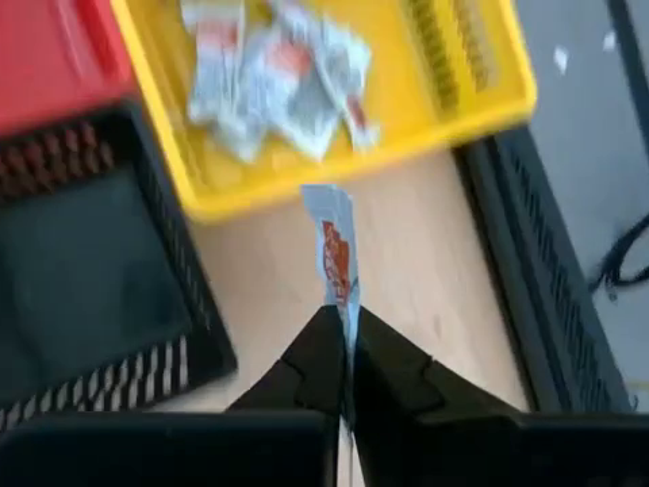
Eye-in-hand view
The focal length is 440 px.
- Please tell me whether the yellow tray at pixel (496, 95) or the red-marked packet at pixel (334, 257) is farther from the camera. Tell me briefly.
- My answer is the yellow tray.
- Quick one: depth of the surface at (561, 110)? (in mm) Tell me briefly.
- About 1197 millimeters from the camera.
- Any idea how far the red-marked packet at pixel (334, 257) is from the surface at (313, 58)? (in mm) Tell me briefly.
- My estimate is 141 millimeters.
